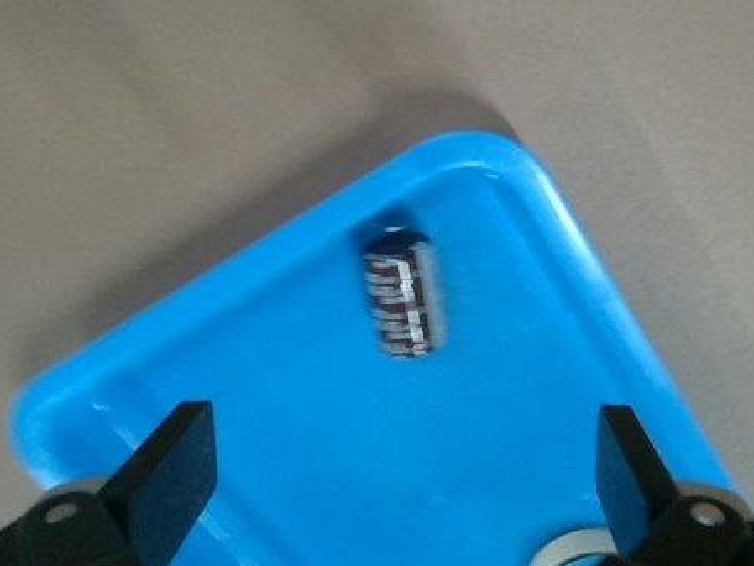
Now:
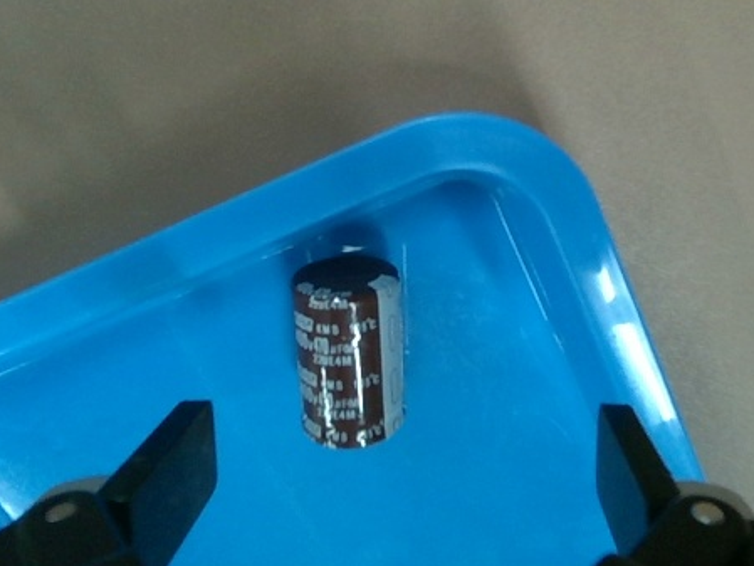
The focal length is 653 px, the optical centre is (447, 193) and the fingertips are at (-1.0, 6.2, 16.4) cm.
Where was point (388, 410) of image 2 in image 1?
[434, 330]
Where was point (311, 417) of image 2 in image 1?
[383, 339]
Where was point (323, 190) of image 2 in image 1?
[374, 193]
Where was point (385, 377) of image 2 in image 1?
[429, 308]
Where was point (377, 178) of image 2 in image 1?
[406, 181]
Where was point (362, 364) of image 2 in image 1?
[412, 301]
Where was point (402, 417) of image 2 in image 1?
[444, 334]
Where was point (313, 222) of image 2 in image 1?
[367, 215]
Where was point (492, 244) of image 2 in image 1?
[491, 212]
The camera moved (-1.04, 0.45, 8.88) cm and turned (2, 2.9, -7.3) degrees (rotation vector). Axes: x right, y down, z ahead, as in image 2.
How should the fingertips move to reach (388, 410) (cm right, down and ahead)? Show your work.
Same point in image 1: (434, 330)
Lens distortion: small
Without the rotation = (434, 330) rotated by (-2, -2.9, 7.3) degrees = (382, 349)
Parallax in y = 349 - 410 = -61 px
Pixels from centre = 349 - 193 = 156 px
Depth = (focal length * move down - pixels from centre * move ahead) / parallax = (653 * 0.45 - 156 * 8.88) / (-61) = (293.85 - 1385.28) / (-61) = -1091.43 / (-61) = 17.9 cm
Right of the camera = (x - centre x) * depth / focal length = (388 - 447) * 17.9 / 653 = -1.6 cm
Down from the camera = (y - centre y) * depth / focal length = (410 - 193) * 17.9 / 653 = 5.9 cm
From the fingertips = (right, down, depth) - fingertips = (-1.6, 5.9, 17.9) - (-1.0, 6.2, 16.4) = (-0.6, -0.3, 1.5) cm
Is that point where the fingertips would close? no
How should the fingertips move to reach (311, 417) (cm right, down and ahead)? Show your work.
Same point in image 1: (383, 339)
Lens distortion: small
Without the rotation = (383, 339) rotated by (-2, -2.9, 7.3) degrees = (329, 353)
Parallax in y = 353 - 417 = -64 px
Pixels from centre = 353 - 193 = 160 px
Depth = (focal length * move down - pixels from centre * move ahead) / parallax = (653 * 0.45 - 160 * 8.88) / (-64) = (293.85 - 1420.8) / (-64) = -1126.95 / (-64) = 17.6 cm
Right of the camera = (x - centre x) * depth / focal length = (311 - 447) * 17.6 / 653 = -3.7 cm
Down from the camera = (y - centre y) * depth / focal length = (417 - 193) * 17.6 / 653 = 6.0 cm
From the fingertips = (right, down, depth) - fingertips = (-3.7, 6.0, 17.6) - (-1.0, 6.2, 16.4) = (-2.7, -0.2, 1.2) cm
Is that point where the fingertips would close? maybe
